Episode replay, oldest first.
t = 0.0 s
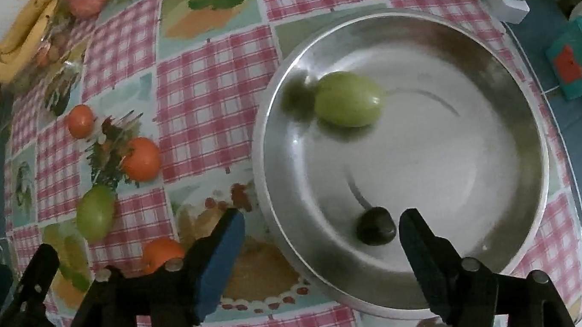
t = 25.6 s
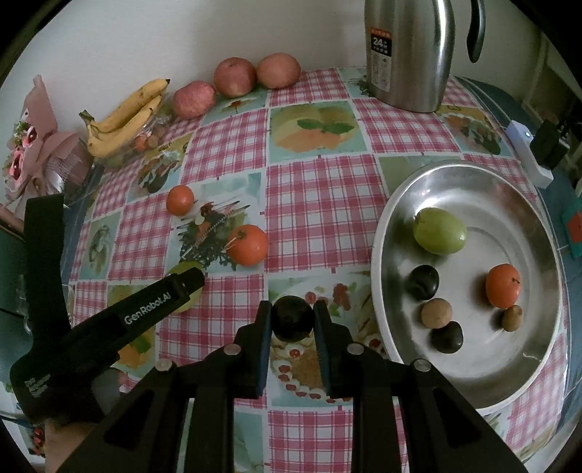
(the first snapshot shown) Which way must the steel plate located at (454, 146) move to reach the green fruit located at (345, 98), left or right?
Left
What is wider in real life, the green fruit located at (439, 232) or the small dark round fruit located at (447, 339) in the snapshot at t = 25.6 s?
The green fruit
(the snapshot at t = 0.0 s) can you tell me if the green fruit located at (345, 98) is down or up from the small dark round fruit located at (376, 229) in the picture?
Up
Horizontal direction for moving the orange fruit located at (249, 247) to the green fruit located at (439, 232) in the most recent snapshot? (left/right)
Right
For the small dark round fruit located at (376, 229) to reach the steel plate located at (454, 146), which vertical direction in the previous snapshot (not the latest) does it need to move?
Up
